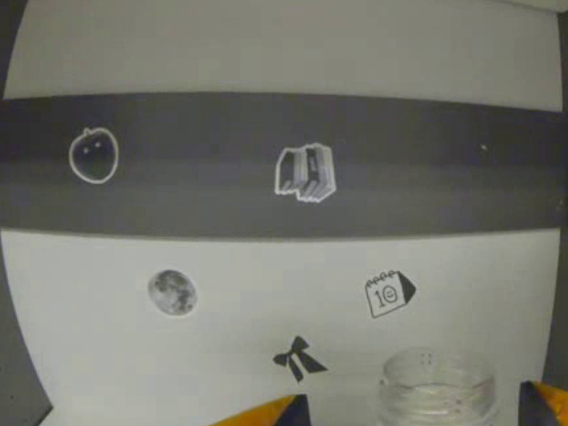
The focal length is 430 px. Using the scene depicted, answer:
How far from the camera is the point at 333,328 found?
1.060ft

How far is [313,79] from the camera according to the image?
0.30 m

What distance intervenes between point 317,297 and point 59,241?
8.53 inches

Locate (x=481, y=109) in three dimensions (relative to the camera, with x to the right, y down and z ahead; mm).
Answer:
(158, -96, 304)

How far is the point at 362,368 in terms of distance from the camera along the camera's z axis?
32.8 centimetres

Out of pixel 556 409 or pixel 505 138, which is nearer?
pixel 556 409

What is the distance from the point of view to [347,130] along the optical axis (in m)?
0.30

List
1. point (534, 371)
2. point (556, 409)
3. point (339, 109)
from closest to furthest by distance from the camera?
1. point (556, 409)
2. point (339, 109)
3. point (534, 371)

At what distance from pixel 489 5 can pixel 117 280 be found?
41.1cm

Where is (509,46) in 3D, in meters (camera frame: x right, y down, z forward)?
(0.190, -0.167, 0.301)

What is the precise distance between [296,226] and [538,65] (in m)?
0.27

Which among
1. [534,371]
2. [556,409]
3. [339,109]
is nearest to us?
[556,409]

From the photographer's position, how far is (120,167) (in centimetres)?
30.6

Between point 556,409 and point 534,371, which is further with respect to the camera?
point 534,371

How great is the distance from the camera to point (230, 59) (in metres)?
0.30

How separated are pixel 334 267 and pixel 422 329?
9.8cm

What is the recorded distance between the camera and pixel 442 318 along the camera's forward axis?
0.33 m

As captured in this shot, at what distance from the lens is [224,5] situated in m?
0.29

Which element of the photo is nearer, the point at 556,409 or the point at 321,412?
the point at 556,409

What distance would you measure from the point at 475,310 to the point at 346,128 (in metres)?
0.21

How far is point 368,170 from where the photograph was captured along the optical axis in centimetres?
30.9

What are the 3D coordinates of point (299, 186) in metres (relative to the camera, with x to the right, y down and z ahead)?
(0.011, -0.022, 0.310)

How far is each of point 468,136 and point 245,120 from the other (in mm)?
177
